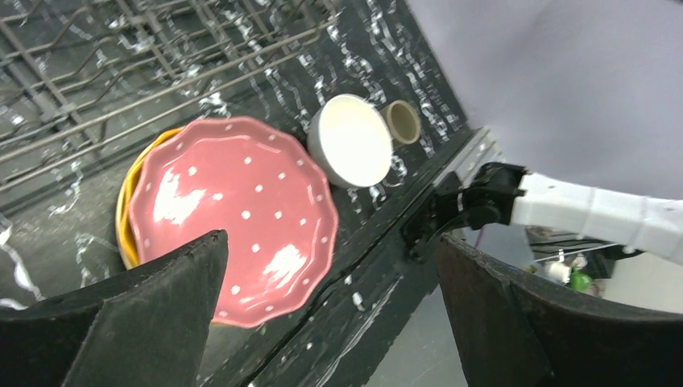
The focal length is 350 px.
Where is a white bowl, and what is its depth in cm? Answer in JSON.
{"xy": [349, 136], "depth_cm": 42.6}
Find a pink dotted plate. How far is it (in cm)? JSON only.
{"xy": [233, 179], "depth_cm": 34.0}
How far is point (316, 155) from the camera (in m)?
0.407
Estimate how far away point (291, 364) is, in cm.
38.9
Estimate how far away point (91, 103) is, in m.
0.319
